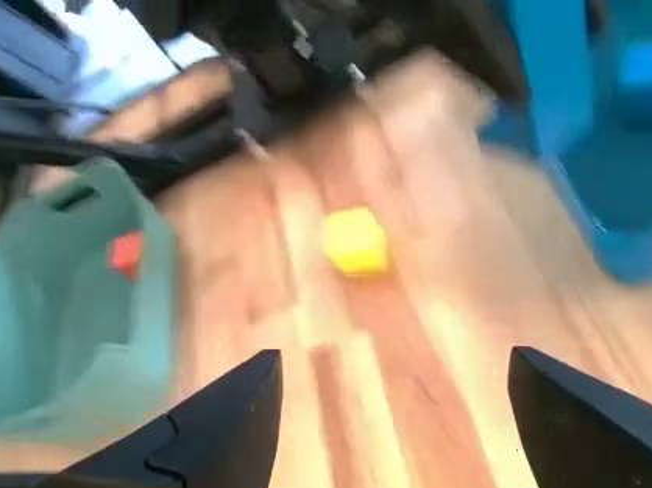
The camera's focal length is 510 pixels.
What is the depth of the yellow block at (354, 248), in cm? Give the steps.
Real size ~ 4.3 cm
Opposite edges: (349, 210), (359, 275)
Size in the image = sqrt((359 - 349)**2 + (275 - 210)**2) = 66 px
Depth = focal length * real size / size in the image = 510 * 4.3 / 66 = 33.2 cm
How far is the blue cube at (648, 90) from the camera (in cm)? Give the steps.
Real size ~ 4.8 cm
Opposite edges: (648, 41), (648, 128)
Size in the image = 128 - 41 = 87 px
Depth = focal length * real size / size in the image = 510 * 4.8 / 87 = 28.1 cm
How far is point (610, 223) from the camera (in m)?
0.29
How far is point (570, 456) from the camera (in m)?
0.08
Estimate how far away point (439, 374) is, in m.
0.29
